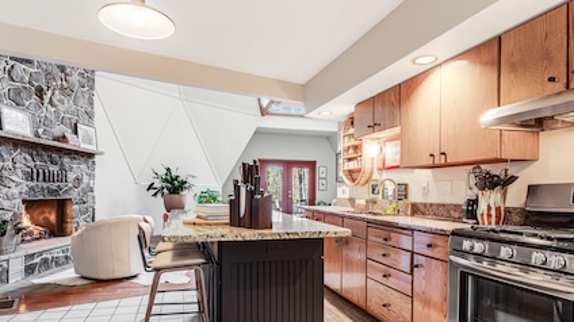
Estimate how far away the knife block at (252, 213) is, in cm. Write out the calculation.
Edges: (229, 212), (272, 212)
Physical span ≈ 24.7 cm
Span in pixels = 272 − 229 = 43 px
Focal length ≈ 360 px
Depth = focal length × physical span ÷ span in pixels = 360 × 24.7 ÷ 43 = 206.8 cm
